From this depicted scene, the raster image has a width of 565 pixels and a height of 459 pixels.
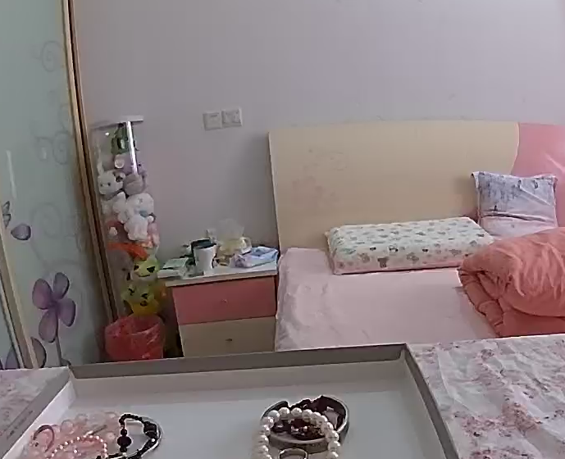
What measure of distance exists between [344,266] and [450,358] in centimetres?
142.2

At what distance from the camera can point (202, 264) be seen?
2156 millimetres

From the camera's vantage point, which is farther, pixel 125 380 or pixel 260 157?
pixel 260 157

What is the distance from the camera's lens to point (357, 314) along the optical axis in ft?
4.842

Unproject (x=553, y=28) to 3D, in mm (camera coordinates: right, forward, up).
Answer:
(1365, 2219, 1124)

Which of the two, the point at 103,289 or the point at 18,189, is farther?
the point at 103,289

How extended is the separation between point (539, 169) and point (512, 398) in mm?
2180

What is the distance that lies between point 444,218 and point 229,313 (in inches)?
42.23

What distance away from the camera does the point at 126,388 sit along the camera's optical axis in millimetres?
442

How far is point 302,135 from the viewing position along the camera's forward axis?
2284 millimetres

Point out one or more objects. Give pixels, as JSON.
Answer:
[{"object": "black bead bracelet", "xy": [135, 441]}]

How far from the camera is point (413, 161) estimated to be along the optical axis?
89.42 inches

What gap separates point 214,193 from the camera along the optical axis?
238.7cm

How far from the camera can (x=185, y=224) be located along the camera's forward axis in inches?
94.75

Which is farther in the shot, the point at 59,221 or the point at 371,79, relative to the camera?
the point at 371,79

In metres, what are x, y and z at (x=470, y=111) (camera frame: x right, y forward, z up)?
(0.893, 2.304, 0.604)

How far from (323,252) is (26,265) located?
4.036 ft

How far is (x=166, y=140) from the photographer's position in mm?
2355
